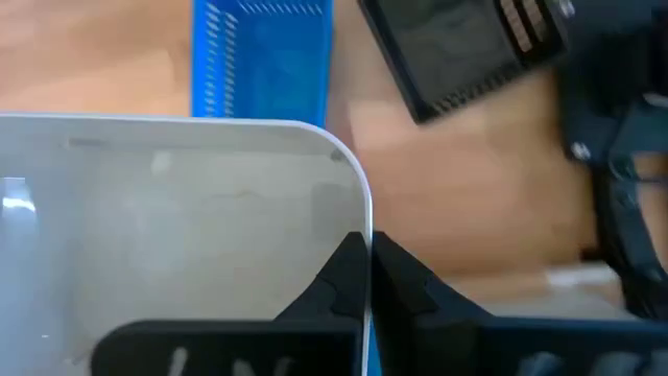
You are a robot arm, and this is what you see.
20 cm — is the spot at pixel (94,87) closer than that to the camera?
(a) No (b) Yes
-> a
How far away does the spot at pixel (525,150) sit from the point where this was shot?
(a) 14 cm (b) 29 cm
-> b
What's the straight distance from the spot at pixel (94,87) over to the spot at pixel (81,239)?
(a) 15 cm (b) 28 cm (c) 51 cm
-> b
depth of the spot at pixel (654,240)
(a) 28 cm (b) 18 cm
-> a
